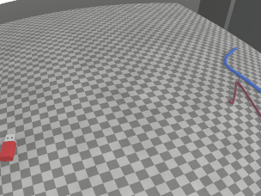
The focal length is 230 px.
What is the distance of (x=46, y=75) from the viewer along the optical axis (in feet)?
1.105

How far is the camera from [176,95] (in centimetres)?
30.9

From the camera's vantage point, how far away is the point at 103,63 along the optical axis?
36.5cm

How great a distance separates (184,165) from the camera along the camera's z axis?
0.713 feet

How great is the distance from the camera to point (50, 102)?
0.938 ft

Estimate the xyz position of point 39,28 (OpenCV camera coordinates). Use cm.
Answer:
(-21.1, -16.4, 49.2)

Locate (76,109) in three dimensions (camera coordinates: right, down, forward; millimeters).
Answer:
(-66, 13, 277)

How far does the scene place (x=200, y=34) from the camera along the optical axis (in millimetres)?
500

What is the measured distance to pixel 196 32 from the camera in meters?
0.511

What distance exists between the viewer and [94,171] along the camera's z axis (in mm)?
209

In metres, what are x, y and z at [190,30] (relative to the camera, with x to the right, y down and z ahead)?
(0.137, -0.163, 0.516)

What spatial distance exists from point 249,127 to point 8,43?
1.558 ft

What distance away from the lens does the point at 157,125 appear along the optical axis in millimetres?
260
